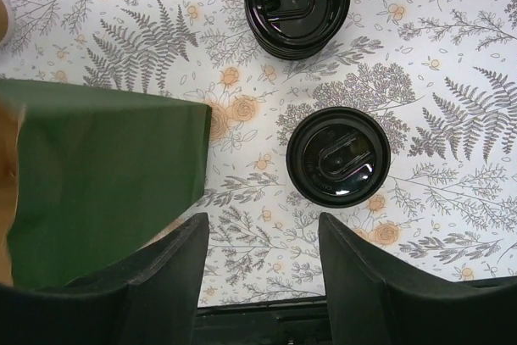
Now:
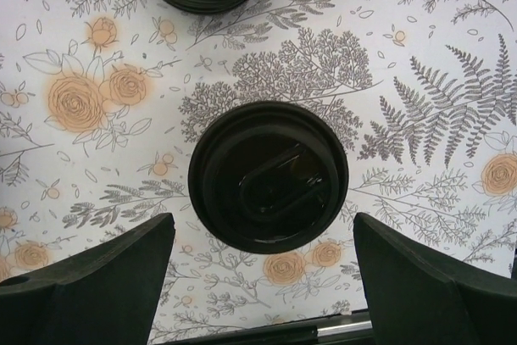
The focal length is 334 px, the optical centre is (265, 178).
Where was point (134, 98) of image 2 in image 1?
[247, 116]
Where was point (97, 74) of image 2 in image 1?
[225, 102]
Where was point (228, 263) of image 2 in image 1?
[308, 238]
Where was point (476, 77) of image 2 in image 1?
[503, 89]
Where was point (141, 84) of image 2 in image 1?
[251, 107]
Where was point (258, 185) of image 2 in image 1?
[330, 156]
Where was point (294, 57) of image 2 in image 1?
[355, 83]
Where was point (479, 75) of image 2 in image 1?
[505, 87]
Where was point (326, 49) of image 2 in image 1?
[379, 76]
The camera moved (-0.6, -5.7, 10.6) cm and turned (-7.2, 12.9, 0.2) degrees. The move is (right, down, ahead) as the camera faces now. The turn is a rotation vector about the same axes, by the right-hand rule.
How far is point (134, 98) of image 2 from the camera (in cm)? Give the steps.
Same point in image 1: (247, 116)
Lens distortion: small
With the camera's turn undone = (247, 116) rotated by (7.2, -12.9, -0.2) degrees = (167, 68)
Parallax in x = 167 − 134 = 33 px
Pixels from centre = 167 − 265 = -98 px
Depth = (focal length × move right − pixels from centre × move ahead) / parallax = (334 × (-0.6) − (-98) × 10.6) / 33 = (-200.4 − (-1038.8)) / 33 = 838.4 / 33 = 25.4 cm
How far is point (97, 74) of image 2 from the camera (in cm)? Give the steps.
Same point in image 1: (225, 102)
Lens distortion: small
With the camera's turn undone = (225, 102) rotated by (7.2, -12.9, -0.2) degrees = (141, 51)
Parallax in x = 141 − 97 = 44 px
Pixels from centre = 141 − 265 = -124 px
Depth = (focal length × move right − pixels from centre × move ahead) / parallax = (334 × (-0.6) − (-124) × 10.6) / 44 = (-200.4 − (-1314.4)) / 44 = 1114 / 44 = 25.3 cm
